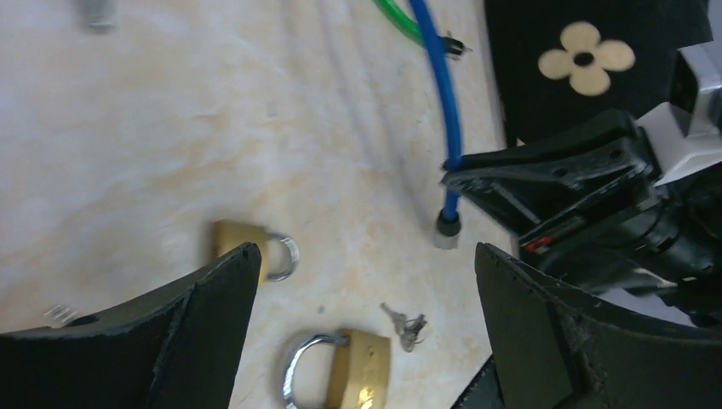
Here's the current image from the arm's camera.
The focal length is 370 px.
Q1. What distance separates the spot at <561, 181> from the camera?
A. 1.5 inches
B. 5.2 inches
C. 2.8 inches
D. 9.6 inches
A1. D.

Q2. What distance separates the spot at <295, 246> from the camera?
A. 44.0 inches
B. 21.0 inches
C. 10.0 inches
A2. C.

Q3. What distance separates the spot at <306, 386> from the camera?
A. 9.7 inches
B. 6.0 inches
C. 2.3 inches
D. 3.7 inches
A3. A.

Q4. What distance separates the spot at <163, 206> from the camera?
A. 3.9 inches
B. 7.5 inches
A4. B.

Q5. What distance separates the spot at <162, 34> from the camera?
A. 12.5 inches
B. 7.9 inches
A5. B.

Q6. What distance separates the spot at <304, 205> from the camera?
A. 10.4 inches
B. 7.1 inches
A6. A.

